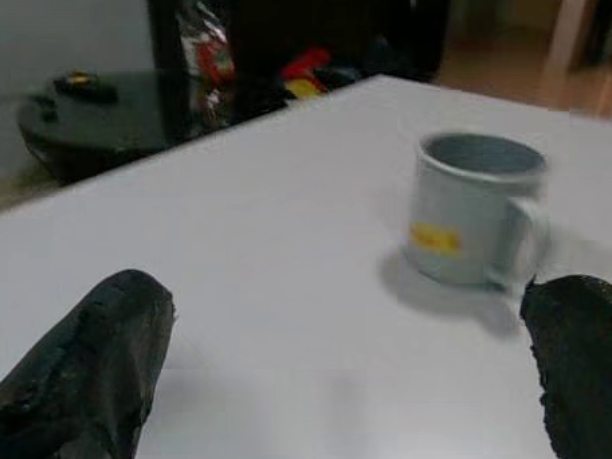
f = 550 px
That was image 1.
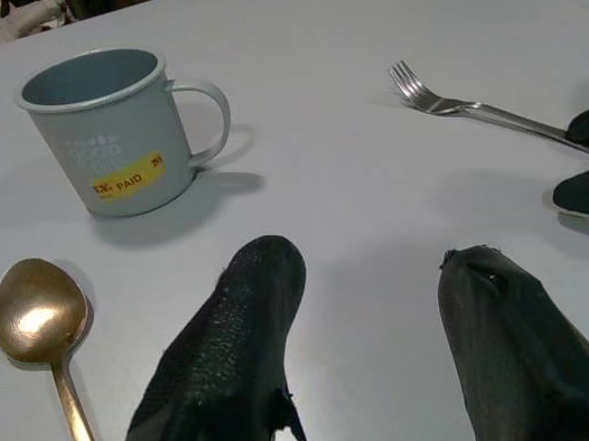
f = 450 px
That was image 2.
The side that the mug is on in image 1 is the right.
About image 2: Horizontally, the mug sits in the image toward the left.
